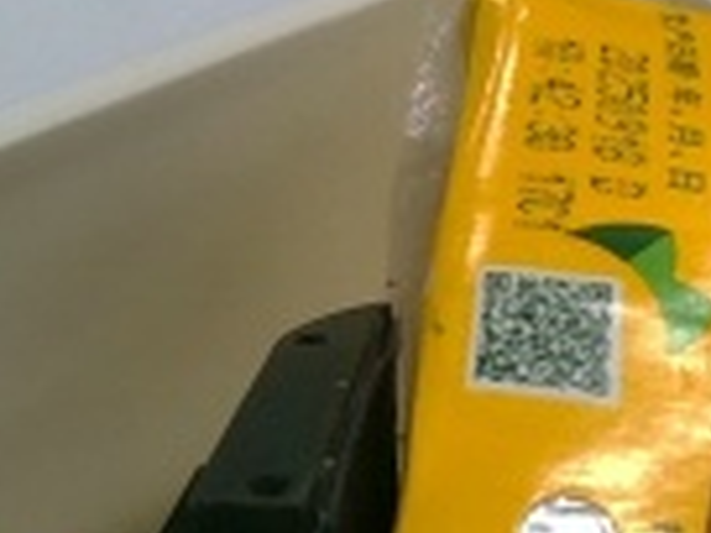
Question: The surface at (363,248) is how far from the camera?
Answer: approximately 6.4 inches

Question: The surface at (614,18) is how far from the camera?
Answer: approximately 3.5 inches

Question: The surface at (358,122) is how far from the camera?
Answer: approximately 5.7 inches

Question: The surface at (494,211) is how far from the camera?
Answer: approximately 3.0 inches

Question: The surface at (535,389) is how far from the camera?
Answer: approximately 2.7 inches

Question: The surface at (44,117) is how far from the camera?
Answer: approximately 4.8 inches

